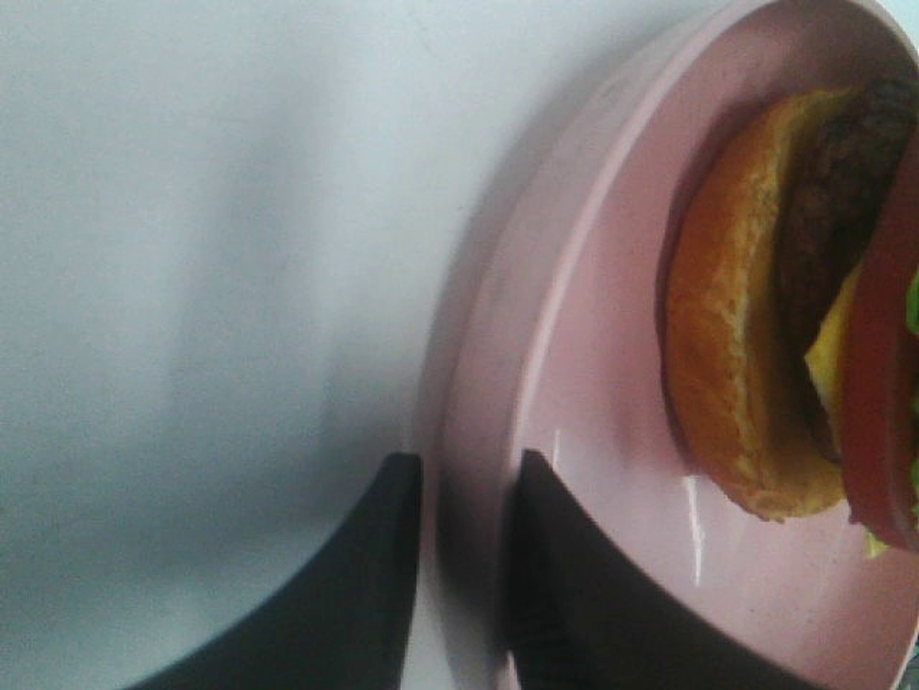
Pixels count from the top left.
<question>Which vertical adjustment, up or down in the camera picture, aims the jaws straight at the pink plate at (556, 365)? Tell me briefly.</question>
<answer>Looks like up.</answer>
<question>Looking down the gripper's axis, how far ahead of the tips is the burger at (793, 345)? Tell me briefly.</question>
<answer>0.041 m forward.</answer>
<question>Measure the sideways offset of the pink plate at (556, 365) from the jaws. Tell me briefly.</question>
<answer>Roughly 0.020 m right for the pink plate at (556, 365).</answer>
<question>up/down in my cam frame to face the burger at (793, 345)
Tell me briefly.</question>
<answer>I'd say up.</answer>
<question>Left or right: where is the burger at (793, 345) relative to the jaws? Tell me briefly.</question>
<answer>Right for the burger at (793, 345).</answer>
